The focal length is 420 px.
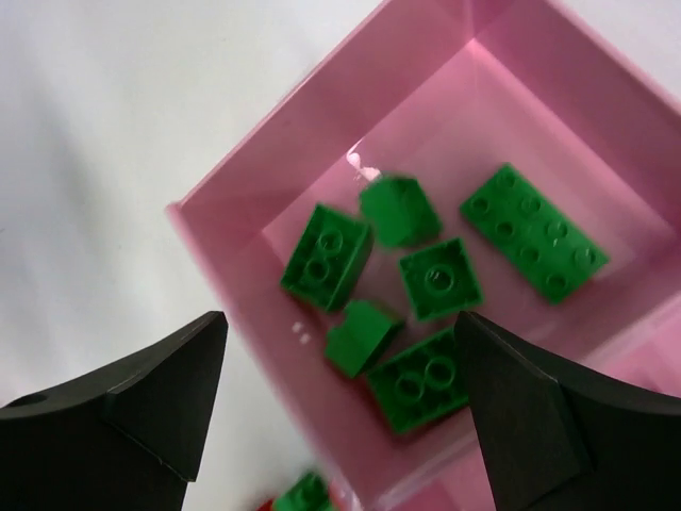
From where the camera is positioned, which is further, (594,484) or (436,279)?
(436,279)

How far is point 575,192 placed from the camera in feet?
0.643

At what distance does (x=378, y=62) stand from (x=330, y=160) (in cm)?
6.0

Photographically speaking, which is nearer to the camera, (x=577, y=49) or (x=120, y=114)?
(x=577, y=49)

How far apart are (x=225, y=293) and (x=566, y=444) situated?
5.25 inches

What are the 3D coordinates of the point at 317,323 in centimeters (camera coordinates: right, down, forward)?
(-1.6, 3.3, 22.3)

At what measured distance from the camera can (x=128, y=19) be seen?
12.02 inches

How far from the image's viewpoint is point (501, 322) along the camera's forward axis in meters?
0.200

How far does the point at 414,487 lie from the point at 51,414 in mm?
119

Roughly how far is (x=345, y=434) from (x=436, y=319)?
0.073 m

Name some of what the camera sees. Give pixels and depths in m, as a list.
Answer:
- pink container (266, 160): 0.196 m

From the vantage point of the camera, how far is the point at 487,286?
20.4 centimetres

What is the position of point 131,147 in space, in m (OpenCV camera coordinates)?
(-0.153, -0.080, 0.293)

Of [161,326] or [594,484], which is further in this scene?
[161,326]

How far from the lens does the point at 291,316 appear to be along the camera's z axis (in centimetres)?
20.5

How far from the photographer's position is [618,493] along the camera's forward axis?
6.5cm

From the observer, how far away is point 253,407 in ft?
0.800

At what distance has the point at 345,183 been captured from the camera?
0.766 feet
